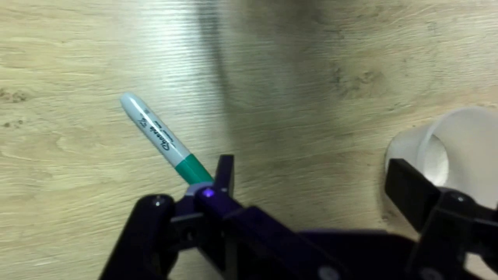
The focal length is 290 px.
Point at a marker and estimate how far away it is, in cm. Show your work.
Pixel: (185, 163)
Edges: (124, 93), (201, 181)
Size in the image = sqrt((201 - 124)^2 + (181 - 93)^2) = 117 px
True size: about 12.1 cm
Depth = focal length * true size / size in the image = 290 * 12.1 / 117 = 30.0 cm
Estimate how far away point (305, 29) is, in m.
0.33
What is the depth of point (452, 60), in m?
0.35
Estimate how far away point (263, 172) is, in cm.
31.2
